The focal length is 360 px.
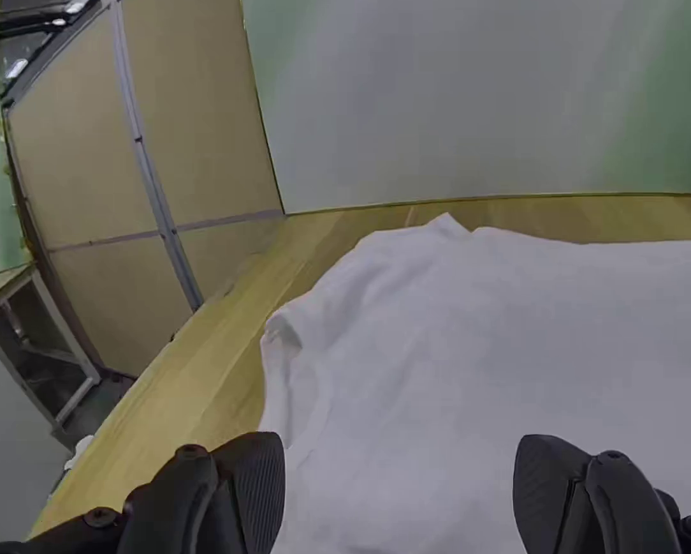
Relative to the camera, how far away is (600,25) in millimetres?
411

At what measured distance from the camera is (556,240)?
1.491 feet

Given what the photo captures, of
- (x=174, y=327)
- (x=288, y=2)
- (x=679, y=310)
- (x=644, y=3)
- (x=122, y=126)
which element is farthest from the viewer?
(x=174, y=327)

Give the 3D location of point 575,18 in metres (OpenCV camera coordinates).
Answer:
(0.370, -0.446, 0.423)

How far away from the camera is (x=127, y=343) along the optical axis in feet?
4.46

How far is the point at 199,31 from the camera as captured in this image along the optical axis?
0.64 metres

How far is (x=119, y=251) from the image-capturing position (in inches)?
42.44

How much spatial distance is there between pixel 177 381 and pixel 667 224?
2.394 feet

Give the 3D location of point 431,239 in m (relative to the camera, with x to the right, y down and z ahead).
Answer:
(0.115, -0.052, 0.478)

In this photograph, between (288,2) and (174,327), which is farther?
(174,327)

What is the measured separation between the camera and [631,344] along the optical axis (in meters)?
0.25

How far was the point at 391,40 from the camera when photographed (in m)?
0.55

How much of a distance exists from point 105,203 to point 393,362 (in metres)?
1.10

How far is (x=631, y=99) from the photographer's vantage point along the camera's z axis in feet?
1.48

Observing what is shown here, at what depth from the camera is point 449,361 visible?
30.8 cm

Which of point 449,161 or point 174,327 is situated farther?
point 174,327

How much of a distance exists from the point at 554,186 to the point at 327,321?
0.50 metres

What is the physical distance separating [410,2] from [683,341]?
0.64m

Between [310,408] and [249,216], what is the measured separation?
62.2 cm

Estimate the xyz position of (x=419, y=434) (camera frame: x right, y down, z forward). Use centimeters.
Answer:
(5.3, 12.0, 25.5)

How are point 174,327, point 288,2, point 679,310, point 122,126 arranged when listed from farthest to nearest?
point 174,327, point 122,126, point 288,2, point 679,310

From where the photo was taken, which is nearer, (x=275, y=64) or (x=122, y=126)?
(x=275, y=64)

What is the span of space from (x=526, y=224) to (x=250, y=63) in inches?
24.21
